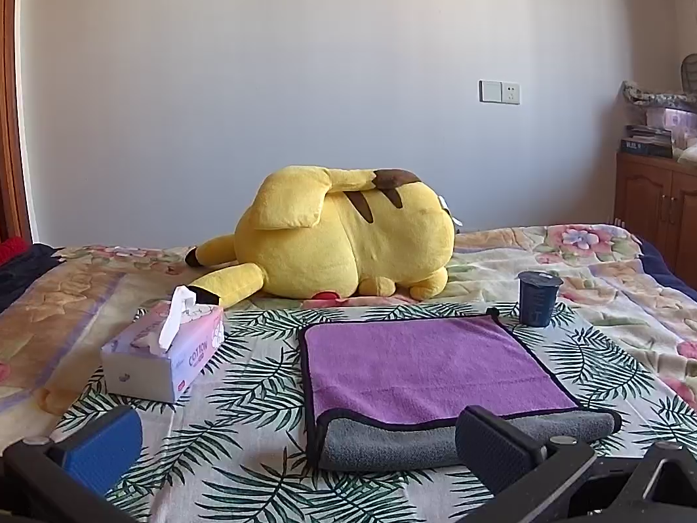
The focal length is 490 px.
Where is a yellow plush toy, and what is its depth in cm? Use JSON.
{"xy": [339, 231], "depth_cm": 80.3}
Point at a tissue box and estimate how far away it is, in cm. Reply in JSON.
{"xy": [139, 374], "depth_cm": 48.1}
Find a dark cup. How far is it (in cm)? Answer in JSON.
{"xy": [539, 288], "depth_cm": 62.1}
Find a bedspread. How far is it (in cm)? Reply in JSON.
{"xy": [11, 382], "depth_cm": 51.9}
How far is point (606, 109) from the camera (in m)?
1.647
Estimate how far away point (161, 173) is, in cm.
177.5
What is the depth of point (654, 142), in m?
1.468
